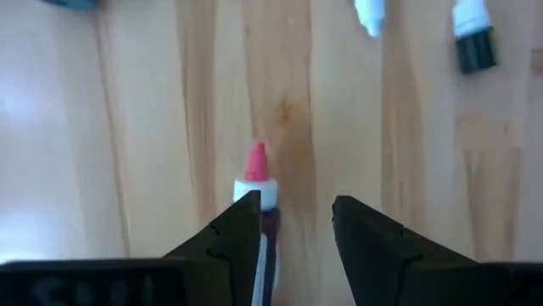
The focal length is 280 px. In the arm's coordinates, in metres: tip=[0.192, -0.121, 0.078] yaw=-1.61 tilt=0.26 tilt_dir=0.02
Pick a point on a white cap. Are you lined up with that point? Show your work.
White cap: pixel (476, 19)
Going straight down, the gripper lands at: (290, 172)
Offset right in the picture ≈ 0.109 m
Offset up in the picture ≈ 0.095 m
Picture right, in the arm's axes = (cos(yaw), sin(yaw)) = (cos(-1.61), sin(-1.61)) = (-0.039, -0.999)
Picture up, in the arm's axes = (-sin(yaw), cos(yaw)) = (0.999, -0.039)
Move = offset right * picture right + offset up * picture up = 0.109 * (-0.039, -0.999) + 0.095 * (0.999, -0.039) = (0.091, -0.113) m
Target = tip + move = (0.192, -0.121) + (0.091, -0.113) = (0.283, -0.234) m
Length of the move = sqrt(0.091^2 + (-0.113)^2) = 0.145 m
Lined up (within 0.02 m)? 0.145 >= 0.02, so no
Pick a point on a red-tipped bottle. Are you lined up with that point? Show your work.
Red-tipped bottle: pixel (257, 173)
Going straight down, the gripper lands at: (290, 172)
Offset right in the picture ≈ -0.023 m
Offset up in the picture ≈ 0.000 m
Picture right, in the arm's axes = (cos(yaw), sin(yaw)) = (cos(-1.61), sin(-1.61)) = (-0.039, -0.999)
Picture up, in the arm's axes = (-sin(yaw), cos(yaw)) = (0.999, -0.039)
Move = offset right * picture right + offset up * picture up = -0.023 * (-0.039, -0.999) + 0.000 * (0.999, -0.039) = (0.001, 0.023) m
Target = tip + move = (0.192, -0.121) + (0.001, 0.023) = (0.193, -0.098) m
Length of the move = sqrt(0.001^2 + 0.023^2) = 0.023 m
Lined up (within 0.02 m)? 0.023 >= 0.02, so no
